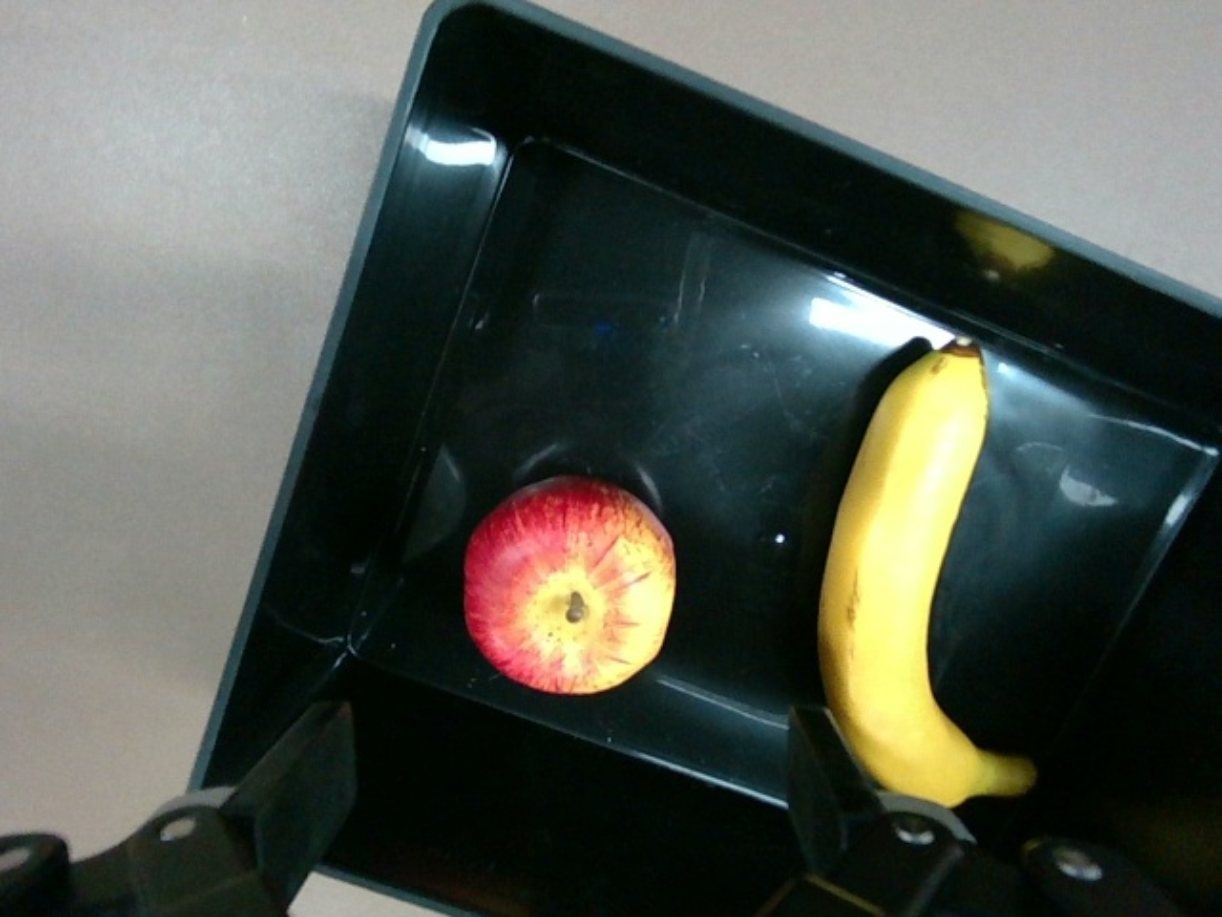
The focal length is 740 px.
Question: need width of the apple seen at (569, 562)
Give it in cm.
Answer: 6.8 cm

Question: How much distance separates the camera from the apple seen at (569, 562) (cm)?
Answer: 23.3 cm

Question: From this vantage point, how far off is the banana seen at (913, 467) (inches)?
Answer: 10.0 in

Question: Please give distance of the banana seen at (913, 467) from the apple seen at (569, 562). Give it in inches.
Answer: 4.8 in

